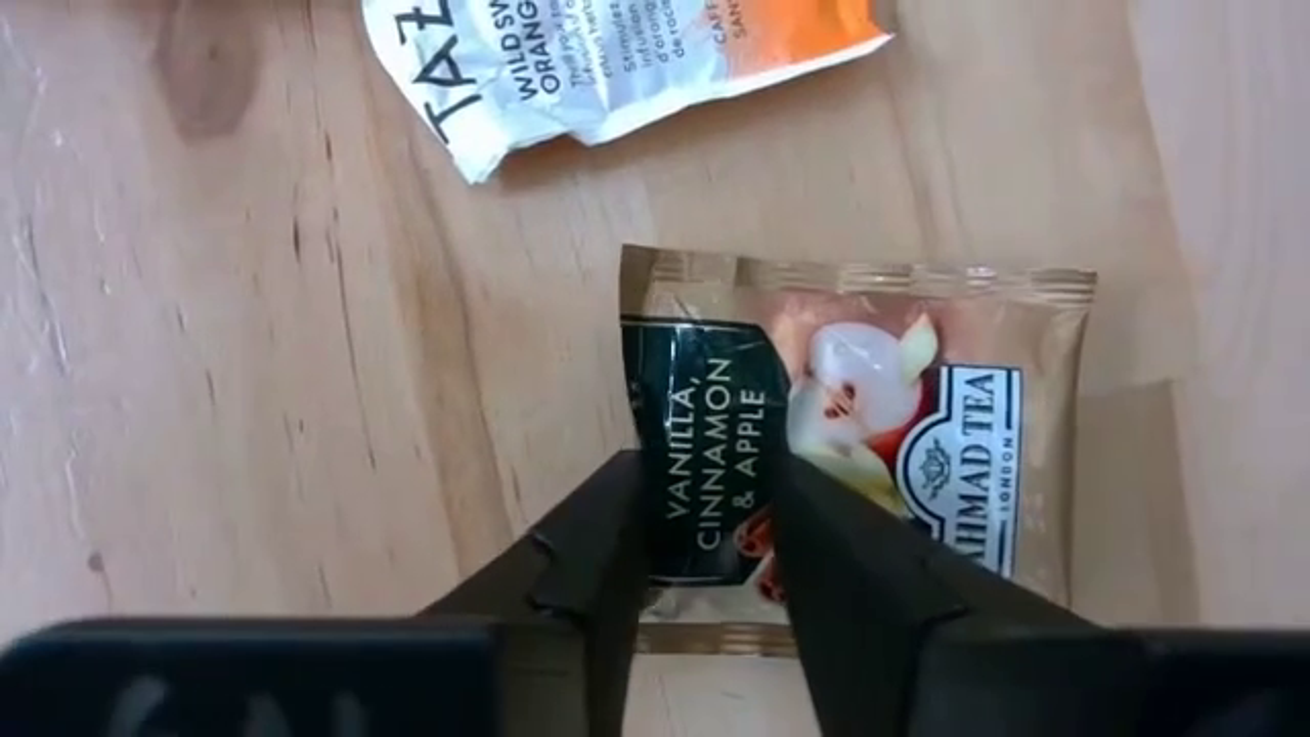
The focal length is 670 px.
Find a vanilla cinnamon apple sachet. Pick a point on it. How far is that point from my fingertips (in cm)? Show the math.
Where the fingertips would meet: pixel (721, 490), depth: about 11.0 cm
Vanilla cinnamon apple sachet: pixel (885, 369), depth: about 7.9 cm
Ahead = object depth - fingertip depth = 7.9 - 11.0 = -3.1 cm
Right of the fingertips: about 1.7 cm
Down from the fingertips: about -2.0 cm
Distance = sqrt(ahead^2 + right^2 + down^2) = sqrt((-3.1)^2 + 1.7^2 + (-2.0)^2) = 4.1 cm
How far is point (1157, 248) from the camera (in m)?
0.078
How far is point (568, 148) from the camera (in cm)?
7.3
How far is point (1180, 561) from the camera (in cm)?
8.2
